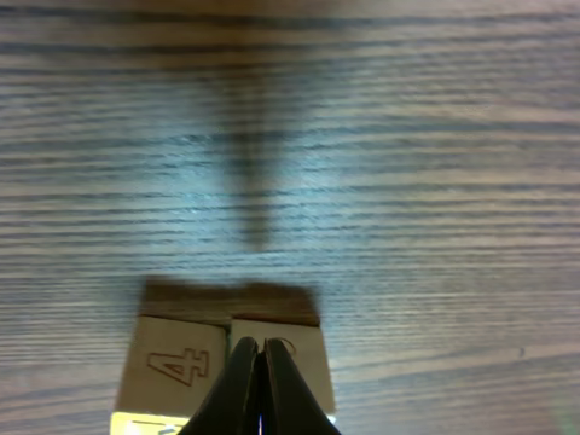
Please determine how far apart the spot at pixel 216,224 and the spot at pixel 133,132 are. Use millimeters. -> 31 millimeters
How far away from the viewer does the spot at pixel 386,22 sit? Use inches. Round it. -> 3 inches
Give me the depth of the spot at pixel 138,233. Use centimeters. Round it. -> 10 centimeters
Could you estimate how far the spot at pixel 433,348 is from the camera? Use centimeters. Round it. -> 15 centimeters
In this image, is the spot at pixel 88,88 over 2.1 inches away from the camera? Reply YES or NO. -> YES
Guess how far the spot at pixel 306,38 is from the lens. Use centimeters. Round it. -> 7 centimeters
